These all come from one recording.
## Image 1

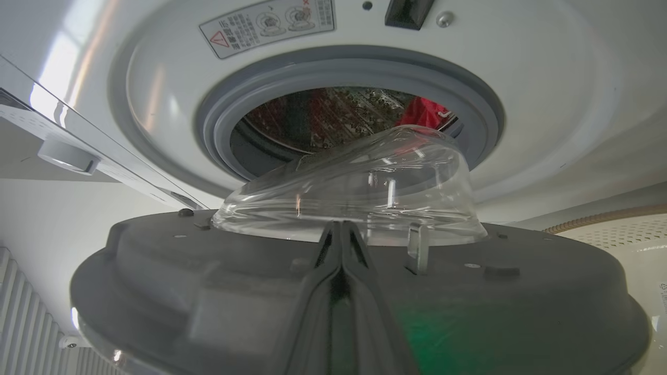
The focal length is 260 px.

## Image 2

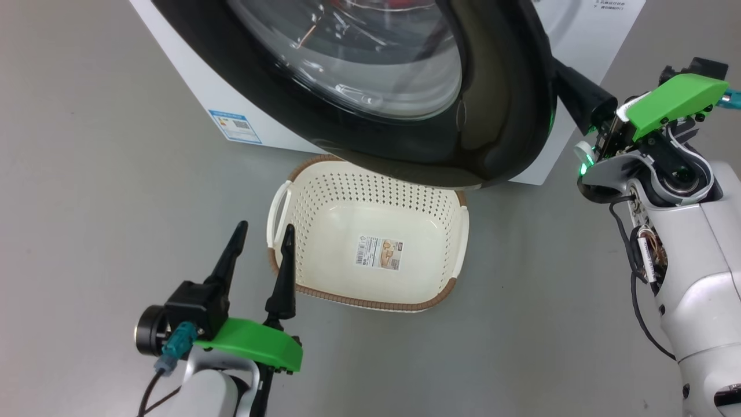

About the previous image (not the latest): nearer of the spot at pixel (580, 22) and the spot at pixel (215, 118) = spot at pixel (580, 22)
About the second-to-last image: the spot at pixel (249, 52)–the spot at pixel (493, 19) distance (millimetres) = 122
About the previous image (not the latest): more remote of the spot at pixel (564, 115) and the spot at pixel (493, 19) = spot at pixel (564, 115)
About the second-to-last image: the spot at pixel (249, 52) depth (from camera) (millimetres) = 140
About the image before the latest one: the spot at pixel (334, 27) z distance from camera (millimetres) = 124
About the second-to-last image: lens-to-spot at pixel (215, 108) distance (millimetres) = 186
